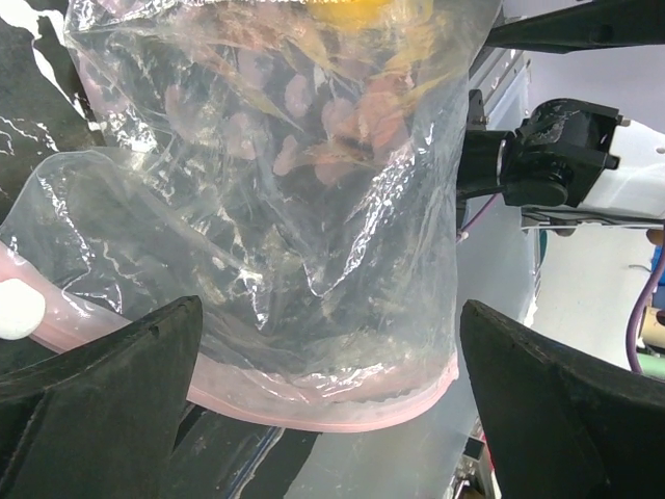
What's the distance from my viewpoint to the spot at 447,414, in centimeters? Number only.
61.4
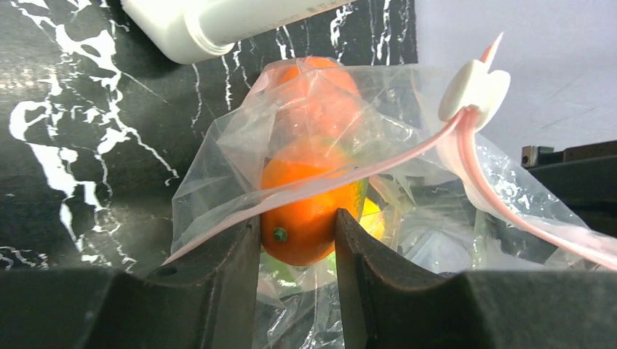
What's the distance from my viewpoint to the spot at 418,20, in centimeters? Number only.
53.5
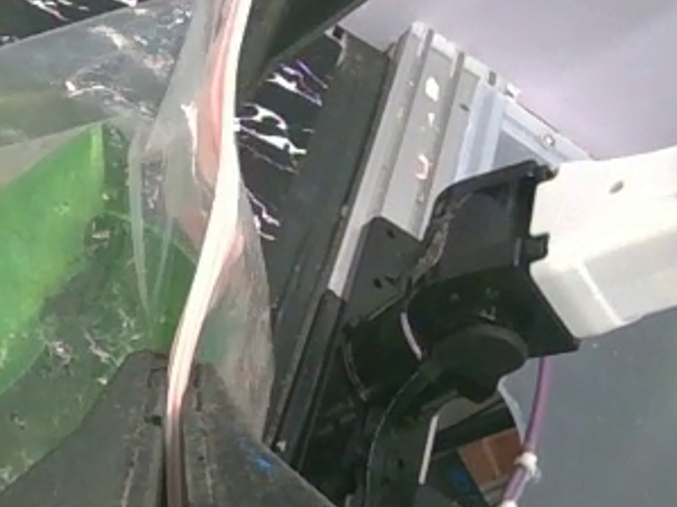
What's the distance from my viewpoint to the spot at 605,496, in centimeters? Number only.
62.1
